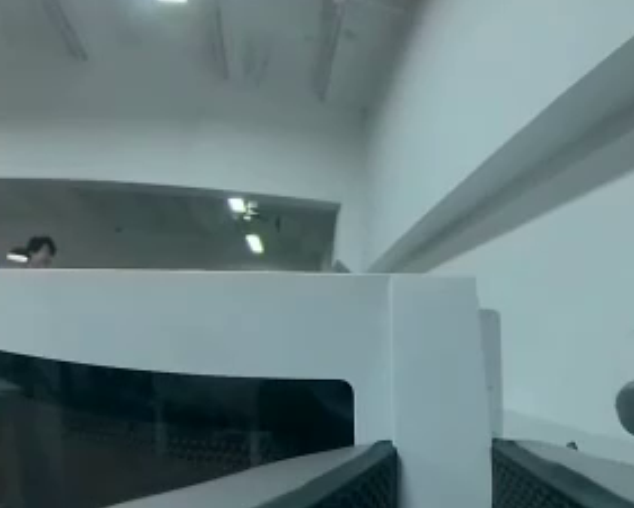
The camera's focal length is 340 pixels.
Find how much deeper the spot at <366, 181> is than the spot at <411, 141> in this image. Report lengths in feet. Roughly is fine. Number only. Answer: 4
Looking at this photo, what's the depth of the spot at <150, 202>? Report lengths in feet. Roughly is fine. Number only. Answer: 16
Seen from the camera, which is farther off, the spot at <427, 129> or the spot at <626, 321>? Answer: spot at <427, 129>
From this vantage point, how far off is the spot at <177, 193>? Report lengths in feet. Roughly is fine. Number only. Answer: 9
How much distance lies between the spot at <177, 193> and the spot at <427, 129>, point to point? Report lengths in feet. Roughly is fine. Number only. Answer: 7
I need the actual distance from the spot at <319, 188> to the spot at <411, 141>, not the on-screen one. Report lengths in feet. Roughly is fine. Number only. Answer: 4
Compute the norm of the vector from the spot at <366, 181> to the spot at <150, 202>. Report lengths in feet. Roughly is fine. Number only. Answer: 11
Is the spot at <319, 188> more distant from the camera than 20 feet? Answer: No
